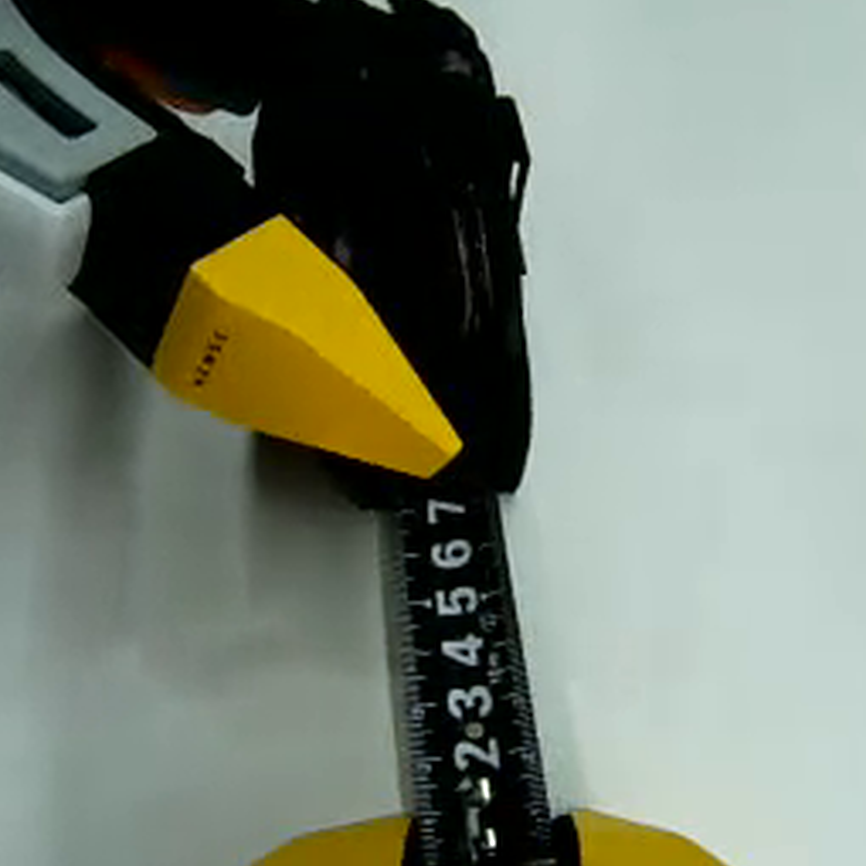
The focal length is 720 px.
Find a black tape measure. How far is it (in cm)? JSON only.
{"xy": [477, 799], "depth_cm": 10.6}
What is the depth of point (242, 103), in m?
0.16
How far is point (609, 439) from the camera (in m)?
0.17
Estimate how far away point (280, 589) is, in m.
0.16
